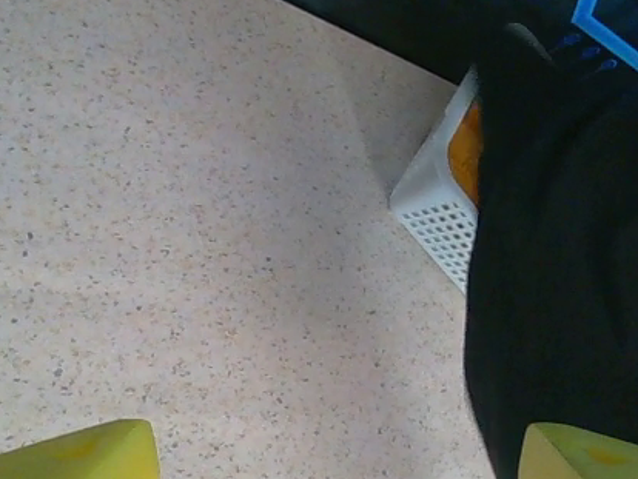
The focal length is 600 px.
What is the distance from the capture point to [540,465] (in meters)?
0.086

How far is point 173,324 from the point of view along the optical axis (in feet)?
1.322

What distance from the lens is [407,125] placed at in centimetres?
61.3

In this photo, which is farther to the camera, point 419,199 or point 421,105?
point 421,105

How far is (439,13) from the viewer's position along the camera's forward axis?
582mm

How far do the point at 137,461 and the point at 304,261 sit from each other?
15.64 inches

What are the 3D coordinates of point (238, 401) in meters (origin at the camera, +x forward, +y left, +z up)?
(0.415, 0.055, -0.111)

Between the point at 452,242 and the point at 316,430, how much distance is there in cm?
19.9

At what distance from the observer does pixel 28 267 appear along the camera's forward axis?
1.173 ft

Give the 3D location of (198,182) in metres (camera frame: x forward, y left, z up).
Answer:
(0.445, 0.089, 0.042)

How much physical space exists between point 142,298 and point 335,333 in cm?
16.0

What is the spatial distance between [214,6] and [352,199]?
0.659ft

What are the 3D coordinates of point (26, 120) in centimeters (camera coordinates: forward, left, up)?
(38.1, 18.5, 7.5)

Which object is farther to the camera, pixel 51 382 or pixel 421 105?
pixel 421 105

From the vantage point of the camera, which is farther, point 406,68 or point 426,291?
point 406,68

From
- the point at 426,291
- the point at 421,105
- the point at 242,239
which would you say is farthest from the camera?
the point at 421,105

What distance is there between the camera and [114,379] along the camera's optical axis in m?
0.370

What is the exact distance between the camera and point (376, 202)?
55.4cm

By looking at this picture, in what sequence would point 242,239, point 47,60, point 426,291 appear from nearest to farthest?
point 47,60, point 242,239, point 426,291

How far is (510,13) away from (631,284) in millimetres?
378

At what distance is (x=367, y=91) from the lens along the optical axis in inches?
23.24

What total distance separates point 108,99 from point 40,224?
105 millimetres

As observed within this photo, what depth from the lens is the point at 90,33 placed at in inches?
16.72
